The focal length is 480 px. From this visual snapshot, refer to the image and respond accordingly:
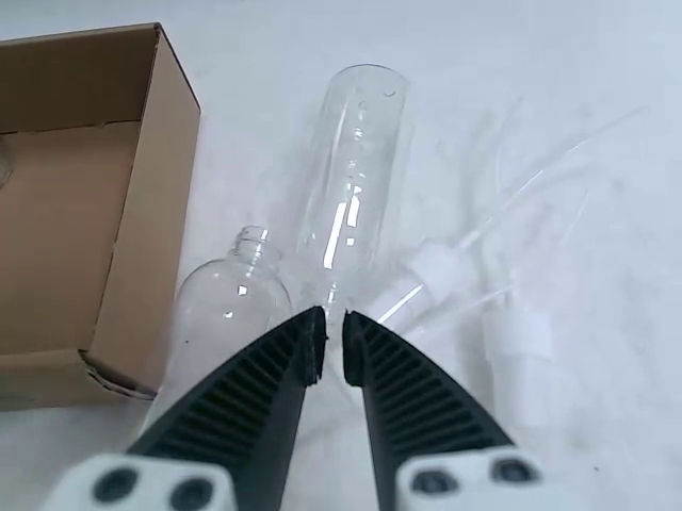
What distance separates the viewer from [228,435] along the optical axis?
3.45 inches

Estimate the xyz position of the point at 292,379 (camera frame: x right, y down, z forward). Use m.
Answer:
(-0.014, 0.030, 0.115)

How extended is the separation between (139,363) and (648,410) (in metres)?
0.18

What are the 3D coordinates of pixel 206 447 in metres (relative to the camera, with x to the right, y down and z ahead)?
(-0.025, 0.033, 0.084)

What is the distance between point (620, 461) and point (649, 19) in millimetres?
247

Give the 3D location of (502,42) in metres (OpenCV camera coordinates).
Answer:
(0.086, -0.120, 0.270)

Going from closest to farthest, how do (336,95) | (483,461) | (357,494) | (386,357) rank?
(483,461), (386,357), (357,494), (336,95)

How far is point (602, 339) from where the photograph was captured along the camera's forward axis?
0.612 feet

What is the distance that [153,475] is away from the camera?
72mm

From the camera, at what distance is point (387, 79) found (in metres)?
0.25

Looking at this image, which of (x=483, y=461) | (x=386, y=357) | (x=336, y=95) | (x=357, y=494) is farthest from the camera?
(x=336, y=95)

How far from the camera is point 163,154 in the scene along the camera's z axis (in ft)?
0.68

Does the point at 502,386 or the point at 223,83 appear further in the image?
the point at 223,83

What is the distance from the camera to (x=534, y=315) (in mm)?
191

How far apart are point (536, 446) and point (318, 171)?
14.4 centimetres

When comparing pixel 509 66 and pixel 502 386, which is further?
pixel 509 66

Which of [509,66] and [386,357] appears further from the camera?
[509,66]

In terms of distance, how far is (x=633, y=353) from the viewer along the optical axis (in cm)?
18.3

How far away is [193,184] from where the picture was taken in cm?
23.2

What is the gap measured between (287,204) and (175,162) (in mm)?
53

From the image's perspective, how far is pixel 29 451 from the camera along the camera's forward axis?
17.5 centimetres

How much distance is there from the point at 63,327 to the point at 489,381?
0.17 metres

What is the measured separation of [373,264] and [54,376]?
0.395 ft
